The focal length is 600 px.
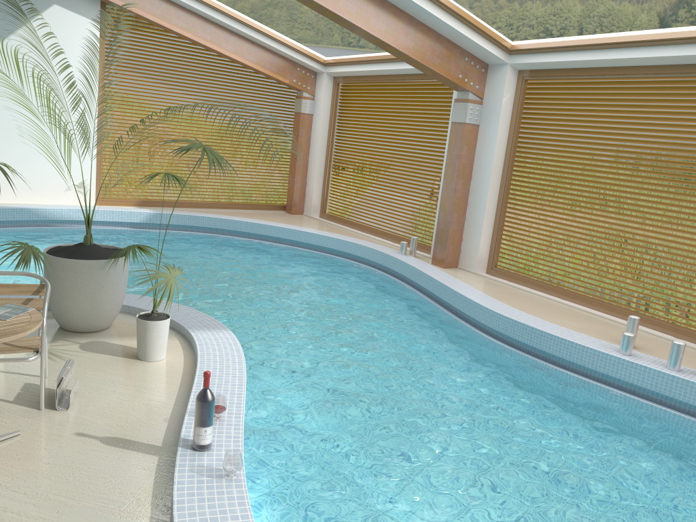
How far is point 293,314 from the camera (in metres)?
6.96

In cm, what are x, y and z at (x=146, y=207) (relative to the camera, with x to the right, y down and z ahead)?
(-395, -105, 1182)

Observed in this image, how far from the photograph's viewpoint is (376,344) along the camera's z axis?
6.24 meters

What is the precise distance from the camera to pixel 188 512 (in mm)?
2723

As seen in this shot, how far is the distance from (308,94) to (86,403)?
10140mm

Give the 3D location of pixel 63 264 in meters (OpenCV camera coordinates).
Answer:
(-2.22, 0.02, 4.69)

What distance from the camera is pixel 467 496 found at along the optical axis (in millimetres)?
3696

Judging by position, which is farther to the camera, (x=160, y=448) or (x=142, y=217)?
(x=142, y=217)

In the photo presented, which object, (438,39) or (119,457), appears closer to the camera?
(119,457)

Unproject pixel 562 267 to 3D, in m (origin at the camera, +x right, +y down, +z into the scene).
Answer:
(5.57, 0.17, 15.65)

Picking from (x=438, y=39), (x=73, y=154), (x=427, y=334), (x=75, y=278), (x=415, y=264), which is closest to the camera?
(x=75, y=278)

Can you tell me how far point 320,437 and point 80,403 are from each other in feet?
5.19

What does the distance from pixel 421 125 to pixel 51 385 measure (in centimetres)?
822

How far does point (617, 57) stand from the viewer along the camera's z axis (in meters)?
7.12

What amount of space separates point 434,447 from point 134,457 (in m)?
2.04

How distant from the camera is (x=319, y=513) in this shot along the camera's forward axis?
3369 mm

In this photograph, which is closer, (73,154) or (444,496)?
(444,496)

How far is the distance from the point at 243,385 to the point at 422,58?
18.5 feet

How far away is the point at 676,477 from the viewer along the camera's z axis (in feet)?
13.8

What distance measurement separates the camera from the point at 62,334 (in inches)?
191

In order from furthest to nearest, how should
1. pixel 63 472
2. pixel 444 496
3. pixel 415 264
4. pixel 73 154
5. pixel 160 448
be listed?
pixel 73 154
pixel 415 264
pixel 444 496
pixel 160 448
pixel 63 472

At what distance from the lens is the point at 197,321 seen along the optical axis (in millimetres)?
5295

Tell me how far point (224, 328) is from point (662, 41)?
18.3ft
